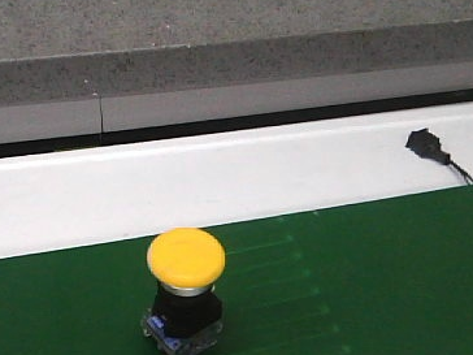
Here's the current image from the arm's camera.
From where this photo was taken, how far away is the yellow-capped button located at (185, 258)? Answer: Approximately 30.4 centimetres.
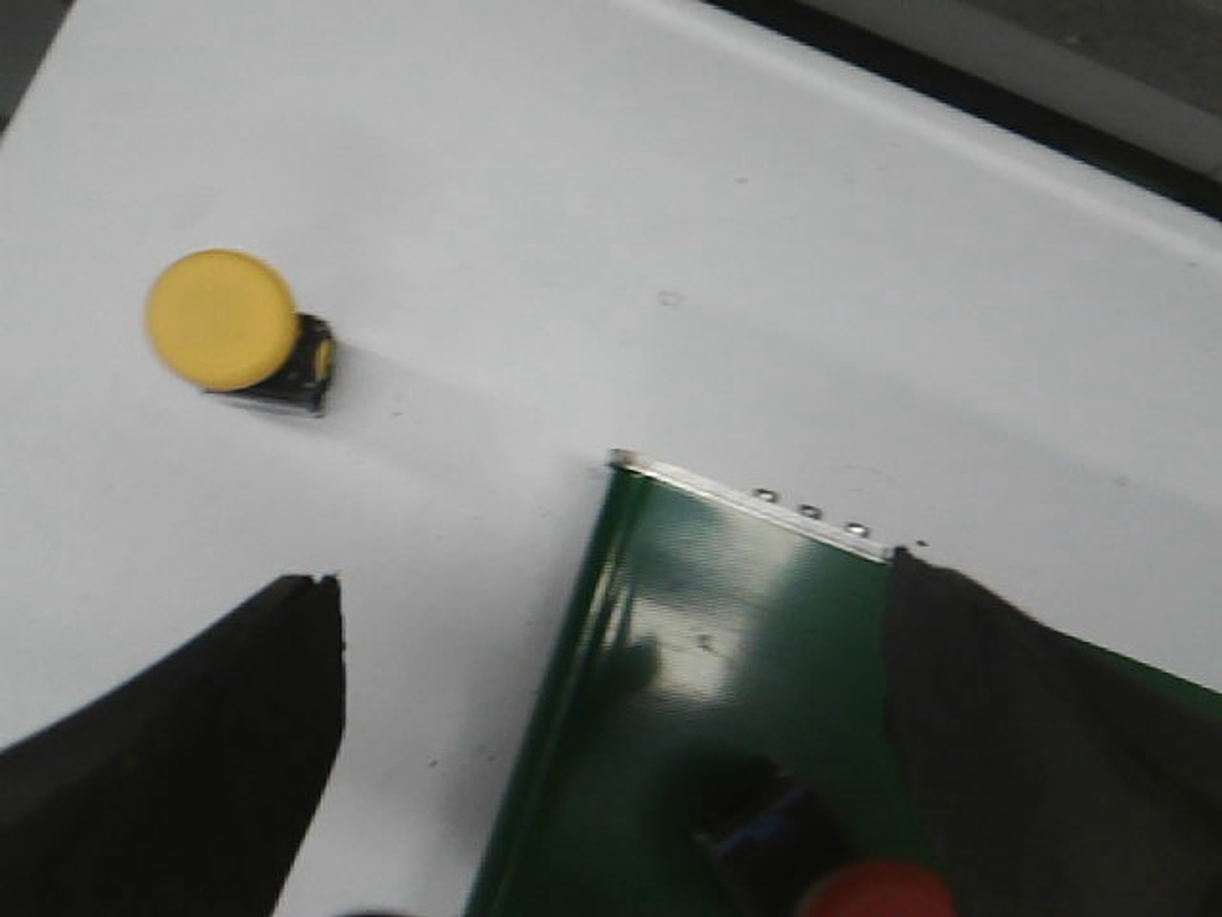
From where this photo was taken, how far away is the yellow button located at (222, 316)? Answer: Approximately 24.9 centimetres.
